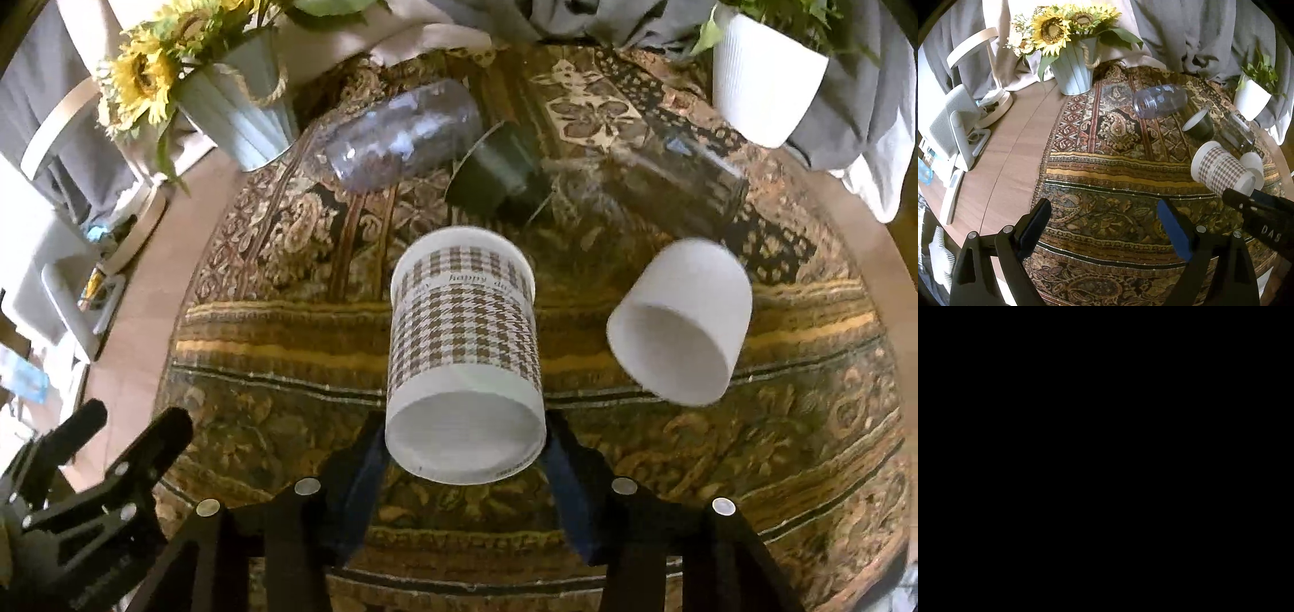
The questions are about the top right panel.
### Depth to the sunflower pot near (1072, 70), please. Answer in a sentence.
From the viewpoint of this photo, the sunflower pot near (1072, 70) is 306 millimeters away.

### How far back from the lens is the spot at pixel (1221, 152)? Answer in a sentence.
The distance from the camera to the spot at pixel (1221, 152) comes out to 155 millimeters.

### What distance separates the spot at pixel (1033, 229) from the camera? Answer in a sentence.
The spot at pixel (1033, 229) appears at a camera distance of 74 millimeters.

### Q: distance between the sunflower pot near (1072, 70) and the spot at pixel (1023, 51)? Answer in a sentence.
Between the sunflower pot near (1072, 70) and the spot at pixel (1023, 51), the distance is 139 millimeters.

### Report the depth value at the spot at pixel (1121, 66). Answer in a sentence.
From the look of it, the spot at pixel (1121, 66) is 436 millimeters from the camera.

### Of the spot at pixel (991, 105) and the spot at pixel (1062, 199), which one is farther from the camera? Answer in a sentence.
Of the spot at pixel (1062, 199) and the spot at pixel (991, 105), the more remote from the camera is the spot at pixel (991, 105).

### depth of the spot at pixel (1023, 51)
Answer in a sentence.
Looking through the camera, the spot at pixel (1023, 51) is about 194 millimeters away.

